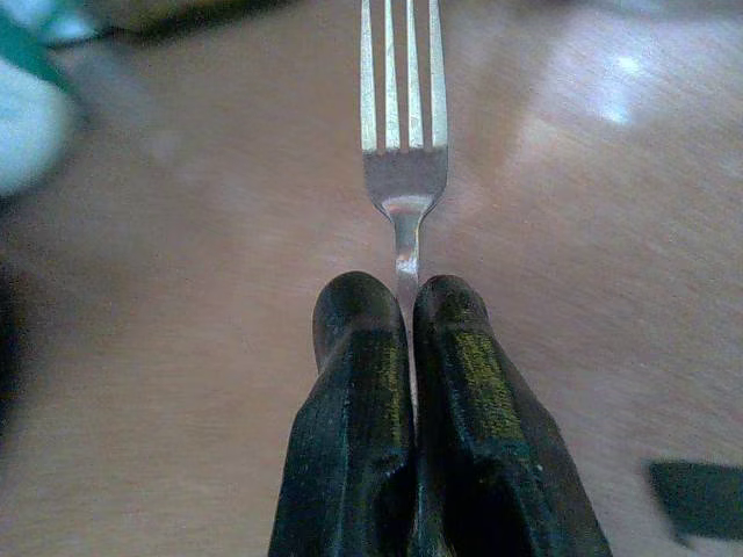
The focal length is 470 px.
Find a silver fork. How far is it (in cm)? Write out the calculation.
Pixel: (406, 179)
Opposite edges: (364, 174), (445, 171)
Apparent span = √((445 − 364)² + (174 − 171)²) = 81 px
Real span ≈ 2.4 cm
Depth = focal length × real span ÷ apparent span = 470 × 2.4 ÷ 81 = 13.9 cm
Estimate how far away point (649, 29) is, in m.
0.141
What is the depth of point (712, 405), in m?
0.095
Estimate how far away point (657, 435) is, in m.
0.095
